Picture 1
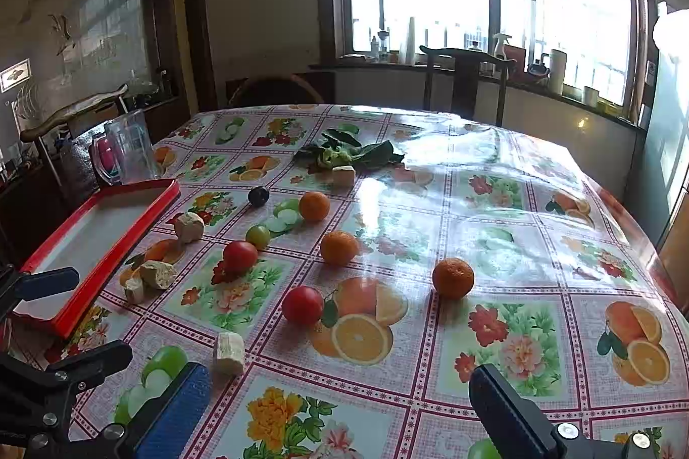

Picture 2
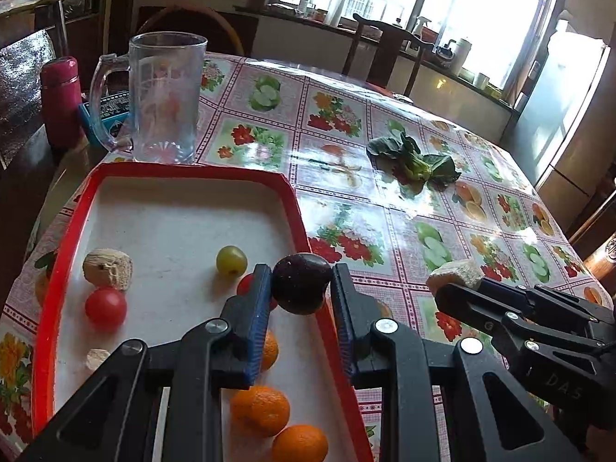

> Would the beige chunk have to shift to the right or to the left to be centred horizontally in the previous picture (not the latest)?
Right.
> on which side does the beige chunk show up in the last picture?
Left.
